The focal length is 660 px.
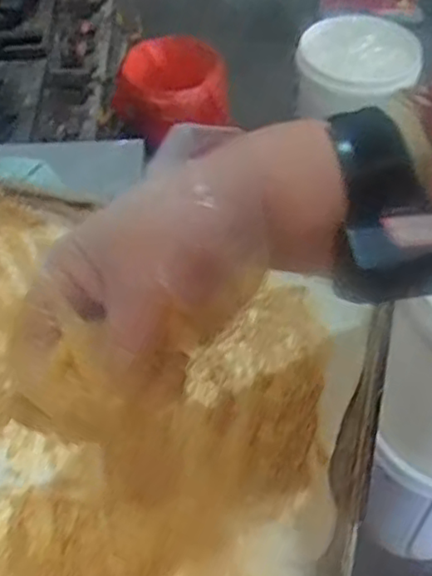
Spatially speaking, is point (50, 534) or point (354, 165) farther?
point (50, 534)

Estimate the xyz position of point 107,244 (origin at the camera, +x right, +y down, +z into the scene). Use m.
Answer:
(-0.045, -0.017, 0.281)

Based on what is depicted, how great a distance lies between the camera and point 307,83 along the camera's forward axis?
1729 mm

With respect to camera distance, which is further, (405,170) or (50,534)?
(50,534)

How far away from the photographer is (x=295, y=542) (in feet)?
1.099

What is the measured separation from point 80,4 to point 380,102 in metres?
0.964

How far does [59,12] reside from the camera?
1.811 m

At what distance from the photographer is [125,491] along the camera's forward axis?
352 millimetres

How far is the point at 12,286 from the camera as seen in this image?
44.2 centimetres

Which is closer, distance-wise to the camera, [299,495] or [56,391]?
[56,391]

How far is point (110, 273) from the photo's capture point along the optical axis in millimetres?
279

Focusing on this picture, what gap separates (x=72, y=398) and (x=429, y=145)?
18.9cm

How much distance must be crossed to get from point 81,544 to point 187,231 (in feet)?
0.583

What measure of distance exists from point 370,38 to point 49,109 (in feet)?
2.625

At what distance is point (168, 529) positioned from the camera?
1.115ft

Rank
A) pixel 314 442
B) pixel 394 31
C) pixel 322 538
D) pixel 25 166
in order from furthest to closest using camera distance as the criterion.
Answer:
pixel 394 31
pixel 25 166
pixel 314 442
pixel 322 538

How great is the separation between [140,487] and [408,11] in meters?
2.517

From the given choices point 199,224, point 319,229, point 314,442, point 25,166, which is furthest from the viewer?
point 25,166

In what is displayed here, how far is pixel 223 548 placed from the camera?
1.092 ft

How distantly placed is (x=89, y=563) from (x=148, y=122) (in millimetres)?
1653

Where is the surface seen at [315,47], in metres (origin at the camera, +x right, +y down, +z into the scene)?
(0.244, -0.583, 1.683)

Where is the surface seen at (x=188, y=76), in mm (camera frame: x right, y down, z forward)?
(-74, -555, 1823)

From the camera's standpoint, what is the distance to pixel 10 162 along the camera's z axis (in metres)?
0.773
